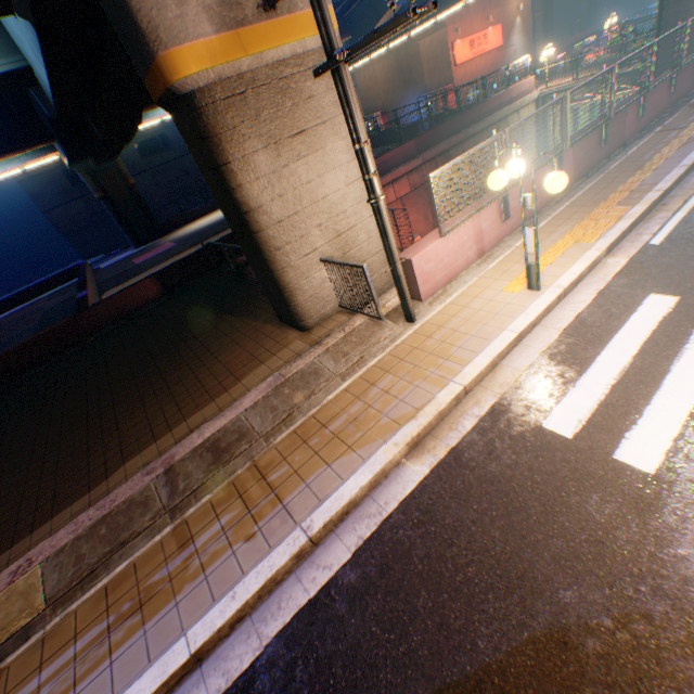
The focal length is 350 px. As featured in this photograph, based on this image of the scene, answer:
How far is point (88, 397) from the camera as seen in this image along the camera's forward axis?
28.7 ft

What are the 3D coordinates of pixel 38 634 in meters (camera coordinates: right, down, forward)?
(-3.67, 3.43, 4.13)

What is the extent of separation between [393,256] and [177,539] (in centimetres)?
524

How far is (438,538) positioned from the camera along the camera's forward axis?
3.66 m

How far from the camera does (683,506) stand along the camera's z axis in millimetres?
3160

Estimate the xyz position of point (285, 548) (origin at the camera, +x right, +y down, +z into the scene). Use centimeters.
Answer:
(-69, 228, 393)

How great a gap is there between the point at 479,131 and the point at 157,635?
2629 centimetres

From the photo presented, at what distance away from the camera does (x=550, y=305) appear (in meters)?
5.82

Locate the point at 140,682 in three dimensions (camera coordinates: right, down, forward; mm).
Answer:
(-1994, 3240, 3350)

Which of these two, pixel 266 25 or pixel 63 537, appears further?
pixel 266 25

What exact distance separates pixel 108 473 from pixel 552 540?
21.5 feet

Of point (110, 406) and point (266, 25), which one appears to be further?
point (110, 406)

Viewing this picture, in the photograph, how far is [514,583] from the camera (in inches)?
123

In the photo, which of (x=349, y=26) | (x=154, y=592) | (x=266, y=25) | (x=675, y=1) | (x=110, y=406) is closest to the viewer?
(x=154, y=592)

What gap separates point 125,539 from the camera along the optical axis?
4.74 m

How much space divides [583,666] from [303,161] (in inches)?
291

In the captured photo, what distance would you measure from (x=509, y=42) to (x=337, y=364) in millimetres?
41235

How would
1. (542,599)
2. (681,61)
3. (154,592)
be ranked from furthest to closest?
(681,61) > (154,592) > (542,599)

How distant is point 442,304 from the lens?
6859mm

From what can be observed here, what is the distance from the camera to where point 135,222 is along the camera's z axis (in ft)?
99.1

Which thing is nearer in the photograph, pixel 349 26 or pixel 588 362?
pixel 588 362

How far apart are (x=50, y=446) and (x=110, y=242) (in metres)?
44.0

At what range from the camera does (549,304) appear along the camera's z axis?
5.79m
